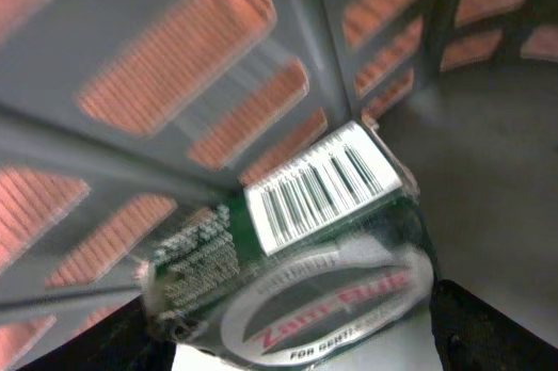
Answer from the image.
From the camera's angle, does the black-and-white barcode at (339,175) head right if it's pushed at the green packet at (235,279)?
no
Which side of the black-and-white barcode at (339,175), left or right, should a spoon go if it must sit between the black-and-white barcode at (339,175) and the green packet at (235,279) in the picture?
left
